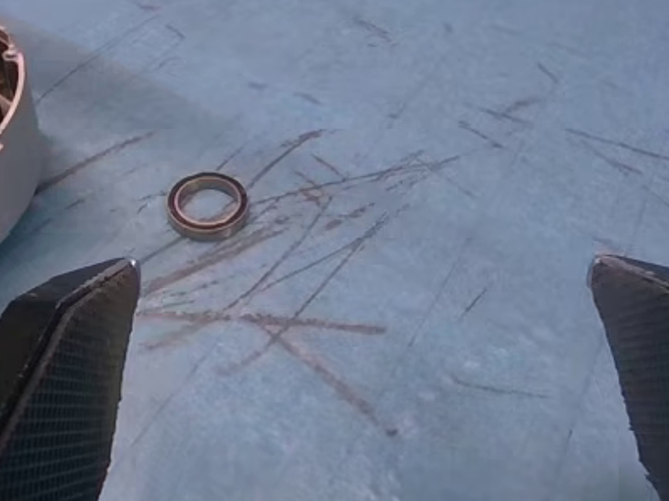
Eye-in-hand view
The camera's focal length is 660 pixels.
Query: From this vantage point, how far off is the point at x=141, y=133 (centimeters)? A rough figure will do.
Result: 18 centimeters.
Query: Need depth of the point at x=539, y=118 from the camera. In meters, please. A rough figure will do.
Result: 0.21 meters.
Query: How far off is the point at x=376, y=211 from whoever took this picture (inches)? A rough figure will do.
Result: 7 inches.
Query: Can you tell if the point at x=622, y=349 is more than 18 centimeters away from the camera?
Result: No.
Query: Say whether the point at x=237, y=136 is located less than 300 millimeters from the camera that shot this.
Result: Yes.
